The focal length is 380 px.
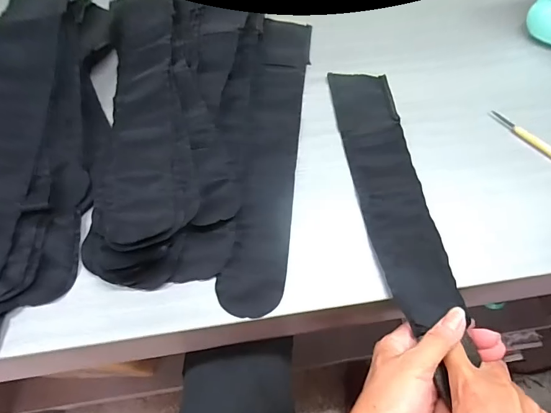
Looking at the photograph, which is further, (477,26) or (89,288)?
(477,26)

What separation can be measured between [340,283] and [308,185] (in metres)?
0.111

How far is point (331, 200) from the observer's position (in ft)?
1.335

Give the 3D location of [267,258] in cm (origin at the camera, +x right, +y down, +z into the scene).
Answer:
(-0.8, 5.2, 37.1)

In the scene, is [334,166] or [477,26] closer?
[334,166]

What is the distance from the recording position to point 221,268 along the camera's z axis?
365mm

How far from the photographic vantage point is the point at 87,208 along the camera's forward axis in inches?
15.50

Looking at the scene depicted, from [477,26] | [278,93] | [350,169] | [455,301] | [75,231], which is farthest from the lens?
[477,26]

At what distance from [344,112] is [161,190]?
0.238m

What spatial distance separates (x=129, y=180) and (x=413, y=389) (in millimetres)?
312

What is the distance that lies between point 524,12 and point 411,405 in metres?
0.533

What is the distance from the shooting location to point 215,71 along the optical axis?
462mm

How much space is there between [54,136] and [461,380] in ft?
1.485

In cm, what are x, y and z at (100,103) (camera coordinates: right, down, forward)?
(-21.8, -12.8, 46.9)

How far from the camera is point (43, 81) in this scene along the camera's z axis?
1.354ft

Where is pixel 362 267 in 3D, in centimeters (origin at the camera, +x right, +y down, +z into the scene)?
(8.7, 6.1, 37.4)

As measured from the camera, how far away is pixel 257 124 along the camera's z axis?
1.441ft

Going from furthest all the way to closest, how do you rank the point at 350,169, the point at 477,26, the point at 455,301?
the point at 477,26 → the point at 350,169 → the point at 455,301

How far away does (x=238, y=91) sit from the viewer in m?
0.457

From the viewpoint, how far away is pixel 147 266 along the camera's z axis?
1.139 feet

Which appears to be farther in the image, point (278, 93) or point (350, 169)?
point (278, 93)

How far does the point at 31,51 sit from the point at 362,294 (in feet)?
1.464

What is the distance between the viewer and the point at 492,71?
0.573 meters
